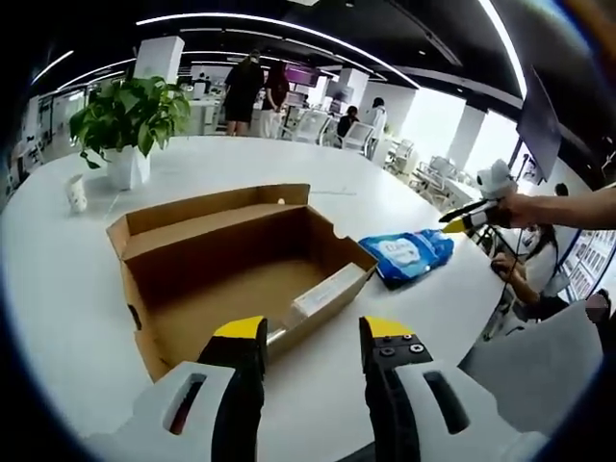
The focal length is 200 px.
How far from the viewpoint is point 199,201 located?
34.0 cm

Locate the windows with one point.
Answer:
[452, 120]

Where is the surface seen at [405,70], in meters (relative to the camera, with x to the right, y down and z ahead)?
(2.362, -4.163, 3.719)

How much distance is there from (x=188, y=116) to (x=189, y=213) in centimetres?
33.1

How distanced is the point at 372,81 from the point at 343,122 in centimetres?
449.1

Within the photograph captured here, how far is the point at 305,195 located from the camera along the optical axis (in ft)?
1.13

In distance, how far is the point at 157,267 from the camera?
186 mm

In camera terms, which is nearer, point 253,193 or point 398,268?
point 398,268

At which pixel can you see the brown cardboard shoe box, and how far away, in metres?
(241, 274), 0.293 metres

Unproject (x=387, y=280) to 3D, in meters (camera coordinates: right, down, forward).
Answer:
(0.139, 0.099, 0.369)

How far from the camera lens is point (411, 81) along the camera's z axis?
402.0cm

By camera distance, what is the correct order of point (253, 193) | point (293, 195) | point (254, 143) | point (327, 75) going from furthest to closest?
point (327, 75), point (254, 143), point (253, 193), point (293, 195)

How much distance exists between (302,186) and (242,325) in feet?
0.94

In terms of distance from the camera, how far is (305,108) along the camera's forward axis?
120.52 inches

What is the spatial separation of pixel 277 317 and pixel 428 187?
420.5 centimetres

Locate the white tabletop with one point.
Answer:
[67, 318]

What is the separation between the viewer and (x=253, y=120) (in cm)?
256.0

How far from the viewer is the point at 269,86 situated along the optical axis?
217.6 cm

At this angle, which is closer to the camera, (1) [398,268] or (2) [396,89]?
(1) [398,268]

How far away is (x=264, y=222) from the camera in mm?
286
